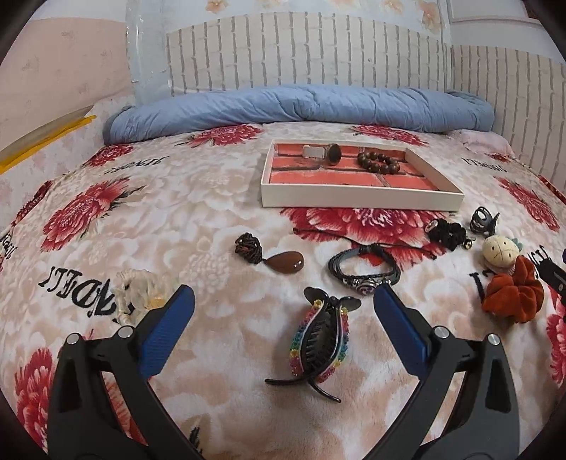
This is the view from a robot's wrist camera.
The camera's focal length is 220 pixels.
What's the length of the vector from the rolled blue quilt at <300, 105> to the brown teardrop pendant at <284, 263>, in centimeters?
73.7 cm
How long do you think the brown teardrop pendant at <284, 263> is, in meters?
0.041 m
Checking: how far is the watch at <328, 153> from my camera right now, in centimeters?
39.2 cm
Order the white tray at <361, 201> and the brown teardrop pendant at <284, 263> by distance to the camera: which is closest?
The brown teardrop pendant
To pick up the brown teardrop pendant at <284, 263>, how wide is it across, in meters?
0.022 m
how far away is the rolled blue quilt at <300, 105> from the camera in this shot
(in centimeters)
75.2 cm
